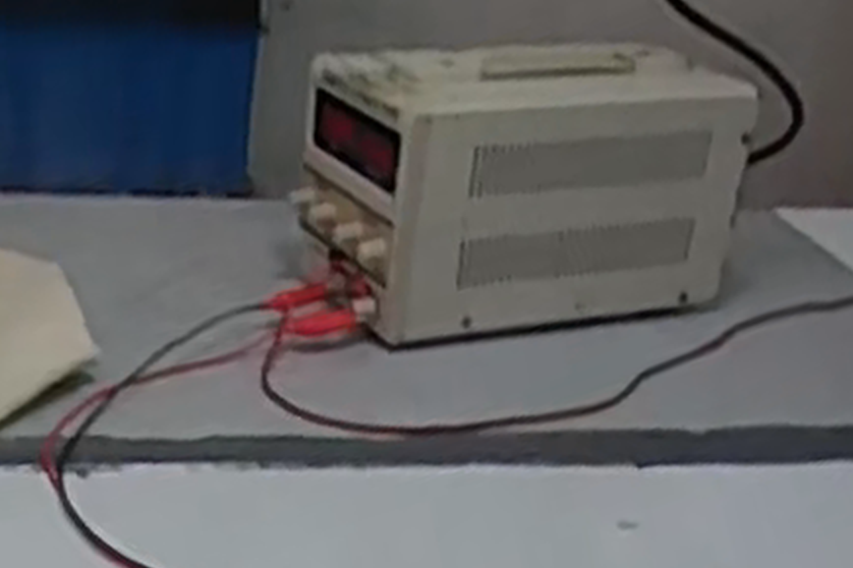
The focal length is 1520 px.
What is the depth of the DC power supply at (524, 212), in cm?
99.1
